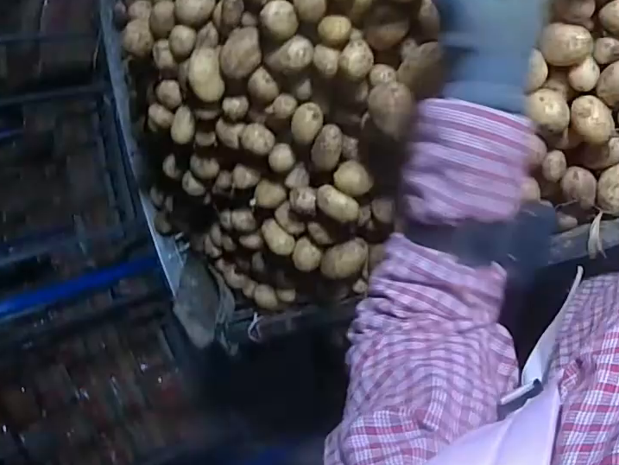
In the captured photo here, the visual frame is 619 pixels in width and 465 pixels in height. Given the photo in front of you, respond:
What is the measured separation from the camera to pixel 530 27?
14.00 inches

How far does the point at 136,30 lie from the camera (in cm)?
68.1

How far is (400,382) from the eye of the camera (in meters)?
0.312

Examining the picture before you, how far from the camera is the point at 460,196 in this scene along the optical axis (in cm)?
36.7

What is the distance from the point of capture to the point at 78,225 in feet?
15.779

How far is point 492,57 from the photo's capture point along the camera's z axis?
361 mm

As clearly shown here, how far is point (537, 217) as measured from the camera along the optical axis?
38.7 centimetres

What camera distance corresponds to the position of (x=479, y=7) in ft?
1.160

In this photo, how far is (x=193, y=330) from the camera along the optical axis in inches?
48.03
